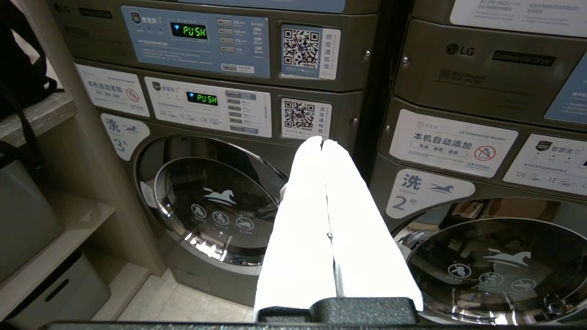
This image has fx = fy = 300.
Query: The spot at pixel (216, 286) vs the spot at pixel (429, 69): is the first one farther from the camera? True or false?
Result: true
Query: Work out whether the spot at pixel (85, 209) or the spot at pixel (349, 69) is the more distant one.
Result: the spot at pixel (85, 209)
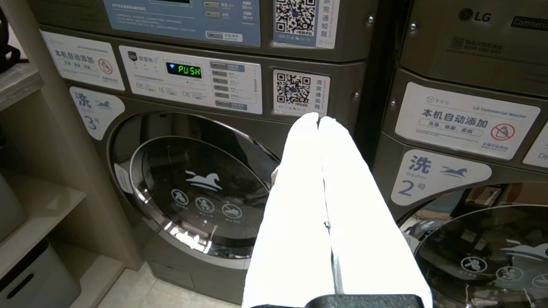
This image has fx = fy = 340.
Query: The spot at pixel (416, 80) vs the spot at pixel (89, 158): is the first one farther from the camera? True or false?
Result: false
Query: Work out whether the spot at pixel (214, 242) or the spot at pixel (310, 88) is the more distant one.
Result: the spot at pixel (214, 242)
